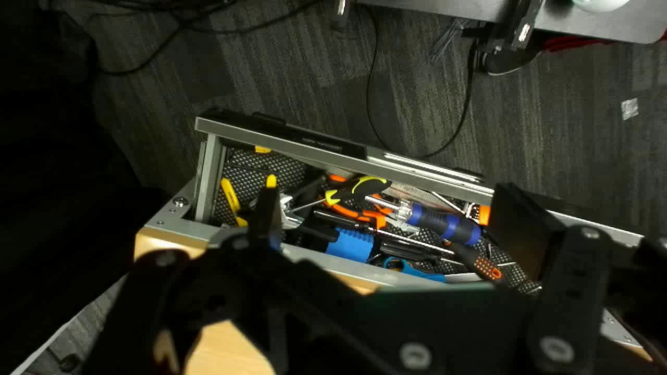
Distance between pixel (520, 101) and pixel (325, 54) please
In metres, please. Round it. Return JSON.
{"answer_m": 0.7}
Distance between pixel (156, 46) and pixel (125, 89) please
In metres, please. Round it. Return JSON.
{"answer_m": 0.2}
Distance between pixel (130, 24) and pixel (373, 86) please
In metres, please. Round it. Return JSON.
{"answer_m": 0.9}
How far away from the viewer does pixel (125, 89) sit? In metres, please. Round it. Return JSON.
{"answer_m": 1.4}
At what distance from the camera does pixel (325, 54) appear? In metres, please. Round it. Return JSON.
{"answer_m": 1.3}
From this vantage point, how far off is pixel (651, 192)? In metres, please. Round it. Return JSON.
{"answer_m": 1.4}
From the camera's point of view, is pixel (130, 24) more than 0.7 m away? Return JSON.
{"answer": true}
